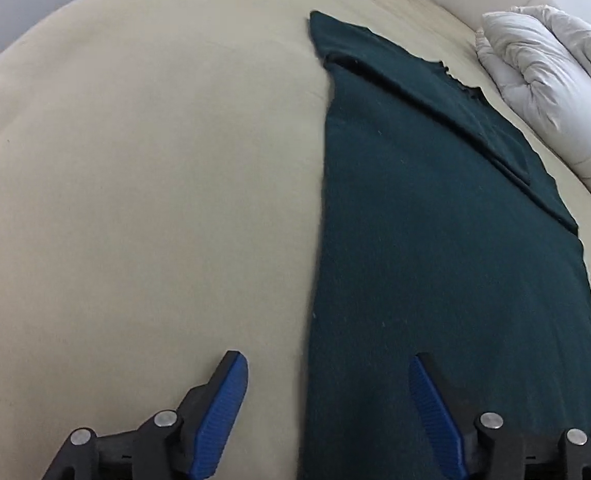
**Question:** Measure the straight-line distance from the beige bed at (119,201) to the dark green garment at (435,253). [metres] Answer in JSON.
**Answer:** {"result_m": 0.186}

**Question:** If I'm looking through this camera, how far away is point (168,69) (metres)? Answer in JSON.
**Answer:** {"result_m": 0.185}

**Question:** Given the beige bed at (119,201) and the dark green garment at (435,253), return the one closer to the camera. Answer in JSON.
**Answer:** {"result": "beige bed"}

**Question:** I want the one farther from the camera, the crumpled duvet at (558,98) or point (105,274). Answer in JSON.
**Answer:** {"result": "crumpled duvet at (558,98)"}

